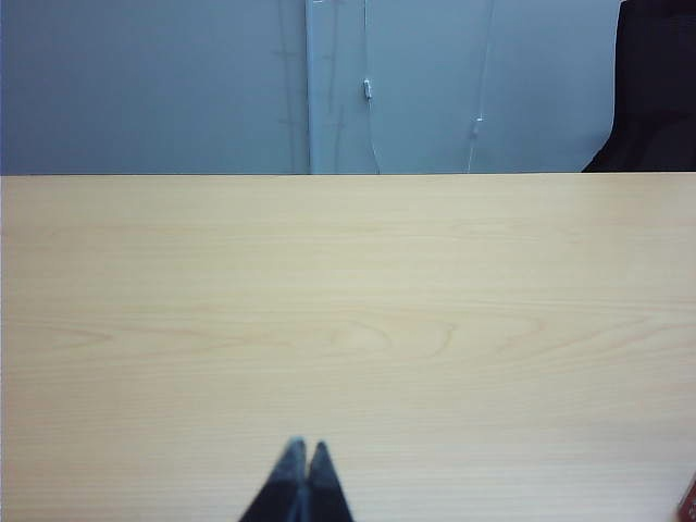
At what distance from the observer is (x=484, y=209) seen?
0.62 meters

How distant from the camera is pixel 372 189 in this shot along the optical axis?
2.226 feet

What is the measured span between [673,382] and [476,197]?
0.36 metres

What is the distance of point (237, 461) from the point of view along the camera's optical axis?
28.6 cm

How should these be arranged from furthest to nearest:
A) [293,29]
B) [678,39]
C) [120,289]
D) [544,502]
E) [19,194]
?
[293,29] > [678,39] > [19,194] > [120,289] > [544,502]

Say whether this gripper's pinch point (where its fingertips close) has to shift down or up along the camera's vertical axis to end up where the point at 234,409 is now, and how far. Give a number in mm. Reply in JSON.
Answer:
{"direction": "down", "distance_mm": 58}

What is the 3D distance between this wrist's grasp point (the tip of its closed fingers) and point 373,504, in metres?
0.19

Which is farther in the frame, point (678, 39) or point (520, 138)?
point (520, 138)

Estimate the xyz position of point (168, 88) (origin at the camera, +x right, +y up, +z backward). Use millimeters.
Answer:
(-709, 651, -1860)

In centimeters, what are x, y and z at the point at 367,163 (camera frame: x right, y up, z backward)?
(4.0, 40.7, -203.0)

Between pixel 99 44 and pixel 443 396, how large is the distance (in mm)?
1947

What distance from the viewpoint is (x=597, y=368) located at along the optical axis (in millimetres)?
359

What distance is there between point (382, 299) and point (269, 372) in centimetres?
12.7

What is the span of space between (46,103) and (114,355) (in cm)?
190.9

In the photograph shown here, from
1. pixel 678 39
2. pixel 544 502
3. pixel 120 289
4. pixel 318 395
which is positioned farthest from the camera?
pixel 678 39

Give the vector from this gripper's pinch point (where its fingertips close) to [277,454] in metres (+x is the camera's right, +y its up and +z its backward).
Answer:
(-0.037, -0.075, -0.196)

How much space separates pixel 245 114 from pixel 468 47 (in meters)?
0.88

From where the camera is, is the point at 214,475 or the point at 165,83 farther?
the point at 165,83

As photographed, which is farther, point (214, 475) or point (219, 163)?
point (219, 163)

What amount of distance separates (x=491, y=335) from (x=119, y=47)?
6.179 feet

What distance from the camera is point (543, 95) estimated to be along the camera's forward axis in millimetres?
1911

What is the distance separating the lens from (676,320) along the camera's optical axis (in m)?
0.41

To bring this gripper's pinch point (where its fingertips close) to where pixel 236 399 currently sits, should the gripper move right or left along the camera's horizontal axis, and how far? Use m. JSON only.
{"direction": "left", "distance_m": 0.071}

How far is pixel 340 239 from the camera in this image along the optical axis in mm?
539

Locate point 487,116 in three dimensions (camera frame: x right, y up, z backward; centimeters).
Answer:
(51.4, 57.3, -194.9)

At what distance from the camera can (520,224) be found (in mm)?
578

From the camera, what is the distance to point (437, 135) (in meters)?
1.98
